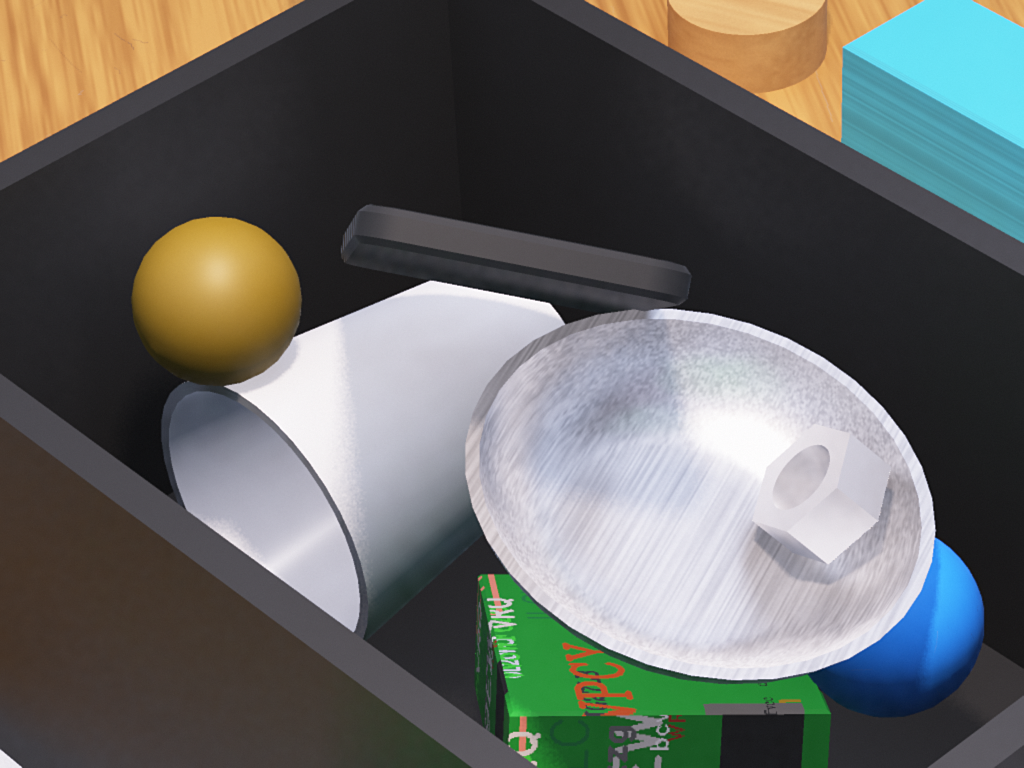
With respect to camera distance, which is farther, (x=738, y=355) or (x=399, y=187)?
(x=399, y=187)

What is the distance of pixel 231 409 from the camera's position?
93.5 centimetres

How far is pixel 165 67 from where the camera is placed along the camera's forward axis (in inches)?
44.84

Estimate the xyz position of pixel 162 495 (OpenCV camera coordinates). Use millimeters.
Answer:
(-74, 24, 799)

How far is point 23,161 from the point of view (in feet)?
2.94

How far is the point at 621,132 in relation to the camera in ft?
3.07

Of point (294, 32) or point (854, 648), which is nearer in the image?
point (854, 648)

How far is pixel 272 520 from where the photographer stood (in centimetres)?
94.8

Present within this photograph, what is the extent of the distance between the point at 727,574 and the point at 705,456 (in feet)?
0.11

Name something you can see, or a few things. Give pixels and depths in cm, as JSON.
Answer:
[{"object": "nut", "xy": [822, 493], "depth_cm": 81.2}, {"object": "bowl", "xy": [669, 490], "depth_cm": 83.7}]

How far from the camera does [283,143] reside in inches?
37.33

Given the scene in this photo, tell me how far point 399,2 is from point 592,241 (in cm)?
7.9

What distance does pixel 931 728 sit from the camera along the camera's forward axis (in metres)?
0.90

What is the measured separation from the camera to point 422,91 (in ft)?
3.20

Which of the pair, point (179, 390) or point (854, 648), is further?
point (179, 390)

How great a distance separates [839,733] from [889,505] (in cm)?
9.0

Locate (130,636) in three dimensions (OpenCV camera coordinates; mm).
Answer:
(-83, 55, 824)

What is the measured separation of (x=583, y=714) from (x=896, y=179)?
0.15 metres
